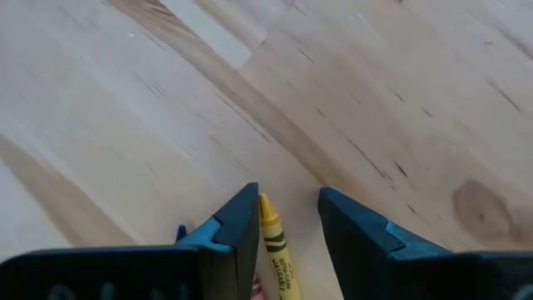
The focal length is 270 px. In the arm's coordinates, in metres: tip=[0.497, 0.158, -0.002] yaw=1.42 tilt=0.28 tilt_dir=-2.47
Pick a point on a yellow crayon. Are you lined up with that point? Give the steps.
Yellow crayon: at (274, 245)
Going straight down, the gripper lands at: (297, 196)
Gap right in the picture ≈ -0.007 m
Gap up in the picture ≈ -0.017 m
Picture right, in the arm's axes = (cos(yaw), sin(yaw)) = (cos(1.42), sin(1.42)) = (0.150, 0.989)
Picture up, in the arm's axes = (-sin(yaw), cos(yaw)) = (-0.989, 0.150)
Move = gap right × picture right + gap up × picture up = -0.007 × (0.150, 0.989) + (-0.017) × (-0.989, 0.150) = (0.016, -0.009) m
Target = tip + move = (0.497, 0.158) + (0.016, -0.009) = (0.513, 0.149) m
Distance to move = √(0.016² + (-0.009)²) = 0.018 m
Lined up (within 0.02 m)? 0.018 < 0.02, so yes
